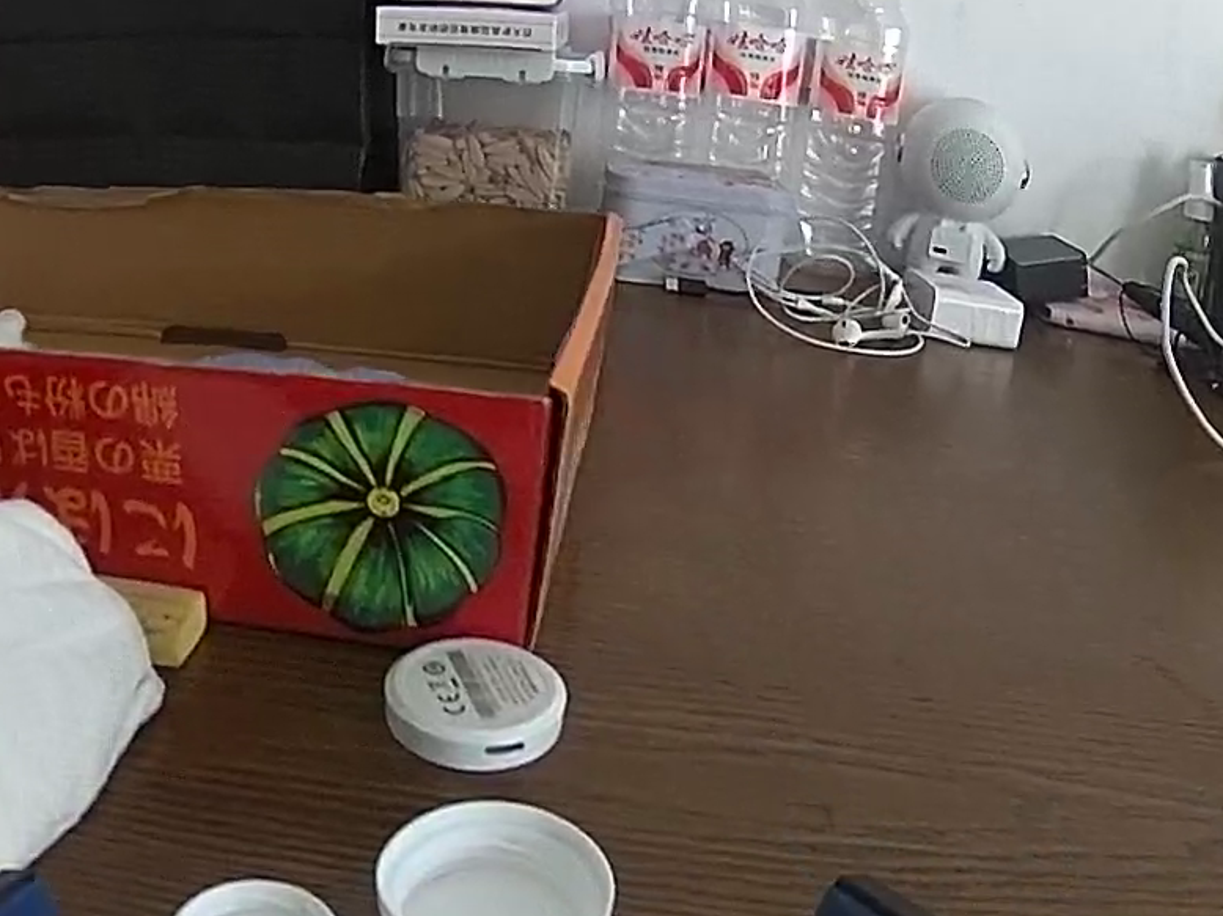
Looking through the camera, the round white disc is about 258 millimetres away.
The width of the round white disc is 41 millimetres.
